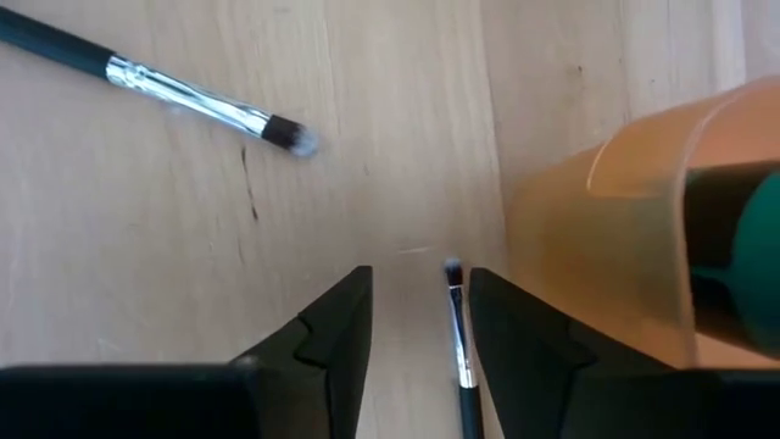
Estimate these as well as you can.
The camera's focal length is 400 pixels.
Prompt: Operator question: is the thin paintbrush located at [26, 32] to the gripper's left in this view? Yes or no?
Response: yes

